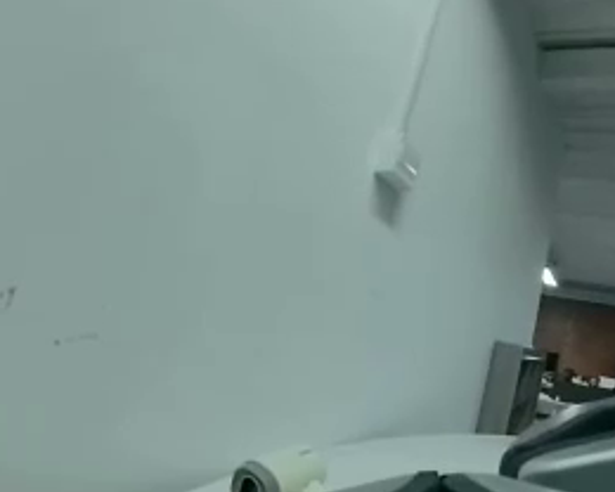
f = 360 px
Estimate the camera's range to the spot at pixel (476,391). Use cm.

approximately 123.5 cm

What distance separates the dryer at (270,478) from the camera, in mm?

approximately 373 mm

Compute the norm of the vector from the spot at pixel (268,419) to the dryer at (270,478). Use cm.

approximately 16.5 cm

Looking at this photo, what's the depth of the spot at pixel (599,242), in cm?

approximately 328.8 cm

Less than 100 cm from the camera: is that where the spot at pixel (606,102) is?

nope

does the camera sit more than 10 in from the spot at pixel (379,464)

yep

